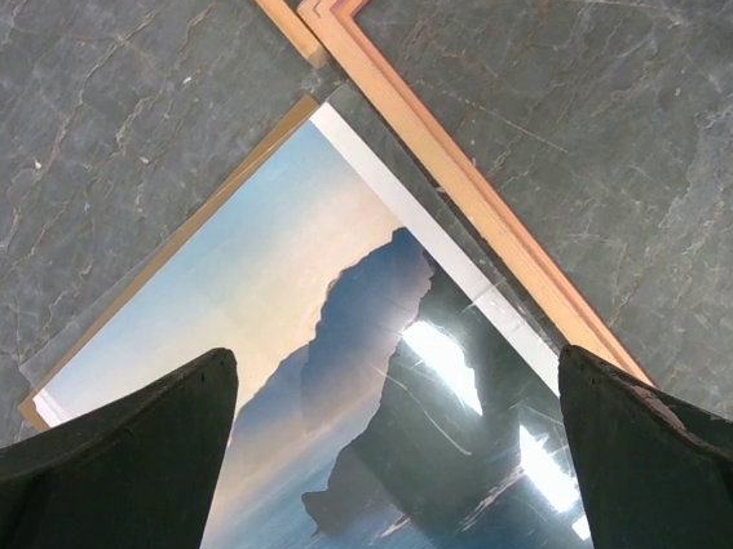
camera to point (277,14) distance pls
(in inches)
13.7
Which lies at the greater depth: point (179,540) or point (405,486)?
point (405,486)
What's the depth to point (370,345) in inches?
14.0
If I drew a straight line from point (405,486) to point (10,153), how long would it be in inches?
13.8
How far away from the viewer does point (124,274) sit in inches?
15.3
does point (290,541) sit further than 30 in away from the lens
no
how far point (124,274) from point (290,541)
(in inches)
8.4
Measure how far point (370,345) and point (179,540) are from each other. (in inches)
9.7
